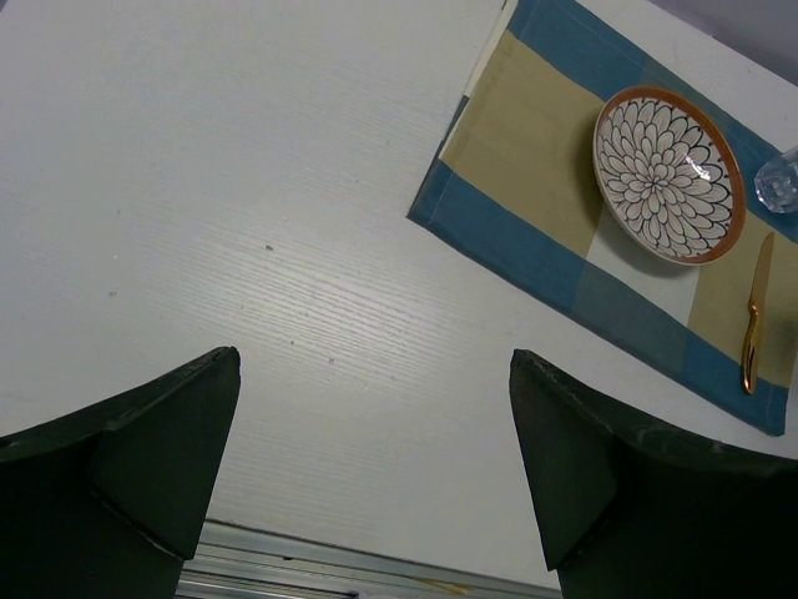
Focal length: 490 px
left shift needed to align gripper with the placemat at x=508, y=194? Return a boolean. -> false
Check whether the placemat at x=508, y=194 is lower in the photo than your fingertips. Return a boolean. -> false
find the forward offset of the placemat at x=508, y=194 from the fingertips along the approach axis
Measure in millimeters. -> 308 millimeters
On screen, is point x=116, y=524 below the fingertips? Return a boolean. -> true
